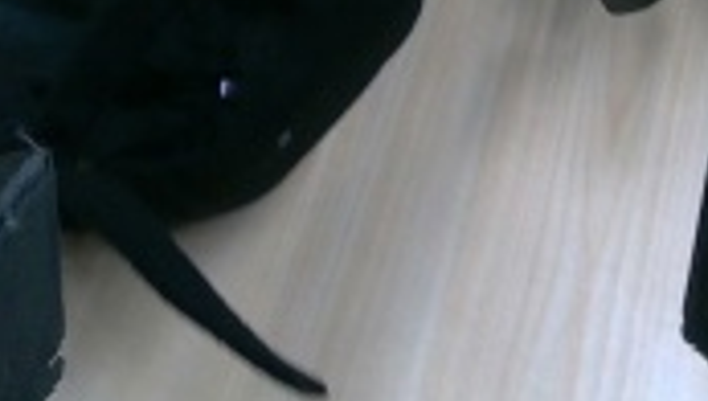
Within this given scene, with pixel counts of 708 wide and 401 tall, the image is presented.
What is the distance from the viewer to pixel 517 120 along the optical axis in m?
0.29

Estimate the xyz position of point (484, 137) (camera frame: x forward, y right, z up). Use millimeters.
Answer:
(287, 41, 21)

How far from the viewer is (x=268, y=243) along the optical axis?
0.854 ft

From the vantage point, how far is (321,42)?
19.9cm

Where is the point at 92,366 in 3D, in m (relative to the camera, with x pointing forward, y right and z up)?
(0.237, -0.070, -0.044)

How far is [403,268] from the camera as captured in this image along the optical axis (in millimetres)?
261

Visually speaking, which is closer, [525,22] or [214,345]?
[214,345]

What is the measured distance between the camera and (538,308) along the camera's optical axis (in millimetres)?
258

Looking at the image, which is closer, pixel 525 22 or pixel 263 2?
pixel 263 2

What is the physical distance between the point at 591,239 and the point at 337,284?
0.08m

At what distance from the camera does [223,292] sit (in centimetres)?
25.0

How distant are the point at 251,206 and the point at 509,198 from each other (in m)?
0.08

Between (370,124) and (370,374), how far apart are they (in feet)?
0.27

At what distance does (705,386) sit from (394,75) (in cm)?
13.1

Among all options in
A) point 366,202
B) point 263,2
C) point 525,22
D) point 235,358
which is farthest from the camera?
point 525,22

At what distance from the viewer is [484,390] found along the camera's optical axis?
0.24 m

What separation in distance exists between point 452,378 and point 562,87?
0.362 ft

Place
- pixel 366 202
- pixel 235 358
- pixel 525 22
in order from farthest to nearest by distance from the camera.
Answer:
1. pixel 525 22
2. pixel 366 202
3. pixel 235 358

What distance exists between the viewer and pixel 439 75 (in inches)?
11.73

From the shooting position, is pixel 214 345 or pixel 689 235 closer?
pixel 214 345

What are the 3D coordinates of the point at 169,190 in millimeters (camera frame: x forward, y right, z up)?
(218, -46, 3)

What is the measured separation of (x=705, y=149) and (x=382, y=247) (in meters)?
0.11

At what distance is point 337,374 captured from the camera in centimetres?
24.3
